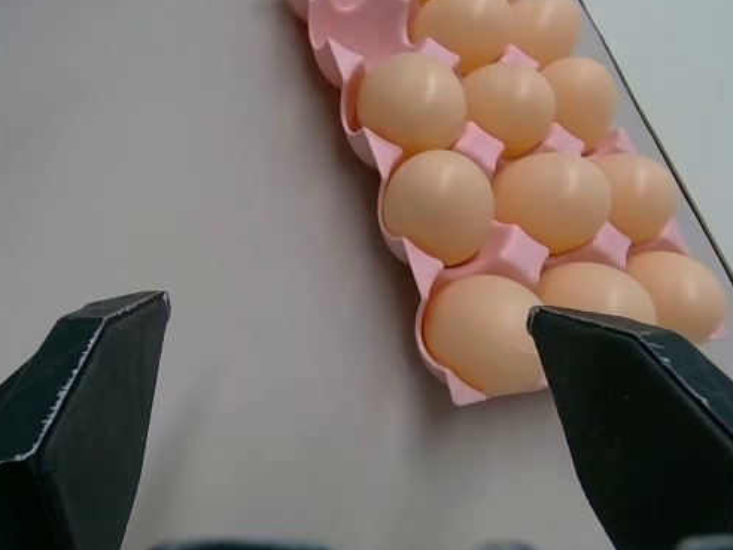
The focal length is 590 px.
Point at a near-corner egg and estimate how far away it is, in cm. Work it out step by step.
Pixel: (440, 198)
Endpoints: (392, 175), (490, 229)
Size in pixels = √((490 − 392)² + (229 − 175)²) = 112 px
Physical size ≈ 3.9 cm
Distance = focal length × physical size ÷ size in pixels = 590 × 3.9 ÷ 112 = 20.5 cm
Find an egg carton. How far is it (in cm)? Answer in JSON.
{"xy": [356, 12], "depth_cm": 25.8}
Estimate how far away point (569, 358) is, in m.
0.09
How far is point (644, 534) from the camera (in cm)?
7.2
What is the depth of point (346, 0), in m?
0.27
